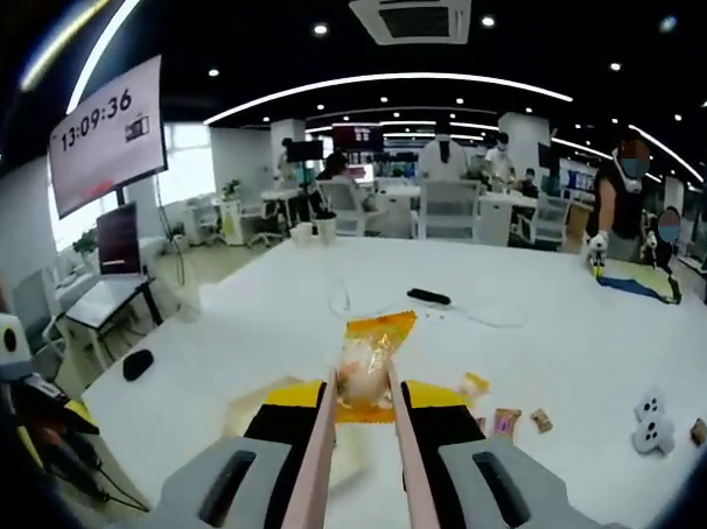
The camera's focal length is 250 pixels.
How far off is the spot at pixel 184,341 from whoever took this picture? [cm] The camera is 47.4cm from the spot at pixel 184,341.
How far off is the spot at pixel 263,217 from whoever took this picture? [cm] The camera is 350.7cm from the spot at pixel 263,217.
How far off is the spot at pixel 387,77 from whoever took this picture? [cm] The camera is 287.1cm from the spot at pixel 387,77.
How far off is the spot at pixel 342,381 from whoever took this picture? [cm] The camera is 11.4cm from the spot at pixel 342,381.
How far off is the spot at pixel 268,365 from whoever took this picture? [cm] The camera is 42.4cm from the spot at pixel 268,365.
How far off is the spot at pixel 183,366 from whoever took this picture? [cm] The camera is 39.9cm from the spot at pixel 183,366.
